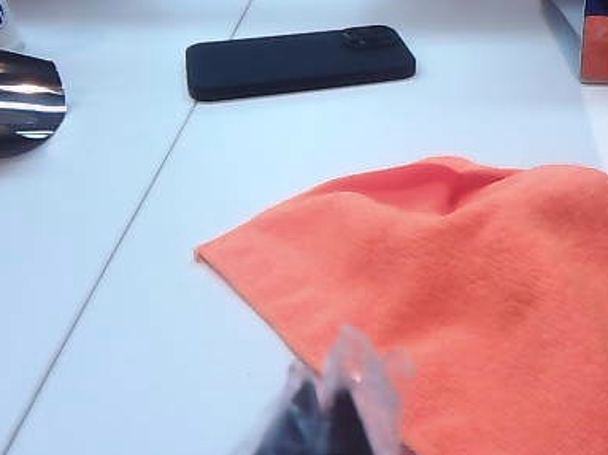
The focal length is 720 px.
Measured only along the gripper's pointing direction, how far away from the fingertips is the orange cloth at pixel (573,381)? Round it. -> 0.10 m
Please say whether the orange cloth at pixel (573,381) lies to the right of the robot's hand. (Y/N) -> Y
